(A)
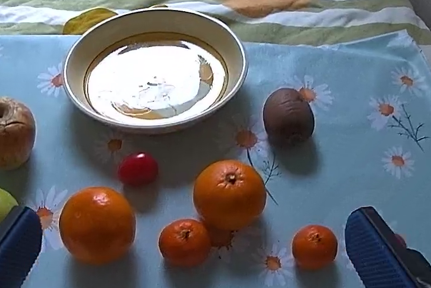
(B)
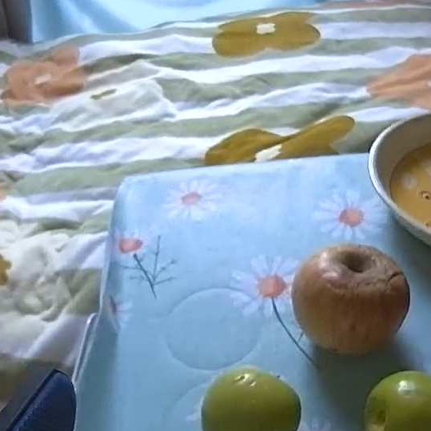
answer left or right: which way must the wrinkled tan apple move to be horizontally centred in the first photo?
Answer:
right
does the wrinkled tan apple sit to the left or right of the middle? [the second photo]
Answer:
right
